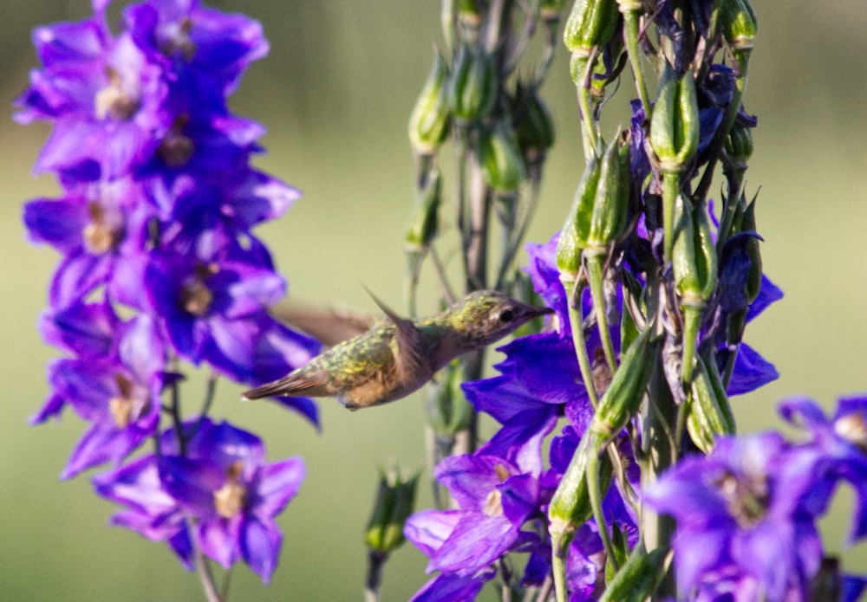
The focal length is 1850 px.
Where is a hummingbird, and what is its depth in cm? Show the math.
Location: (403, 352)
Opposite edges: (244, 397), (549, 308)
Span in the image = sqrt((549 - 244)**2 + (397 - 308)**2) = 318 px
Real span ~ 8.0 cm
Distance from the camera = focal length * real span / span in the image = 1850 * 8.0 / 318 = 46.5 cm
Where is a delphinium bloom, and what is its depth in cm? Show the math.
Location: (207, 495)
Opposite edges: (94, 479), (285, 505)
Span in the image = sqrt((285 - 94)**2 + (505 - 479)**2) = 193 px
Real span ~ 4.8 cm
Distance from the camera = focal length * real span / span in the image = 1850 * 4.8 / 193 = 46.0 cm
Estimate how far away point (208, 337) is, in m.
0.465
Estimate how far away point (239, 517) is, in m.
0.461
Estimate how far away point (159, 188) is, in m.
0.447
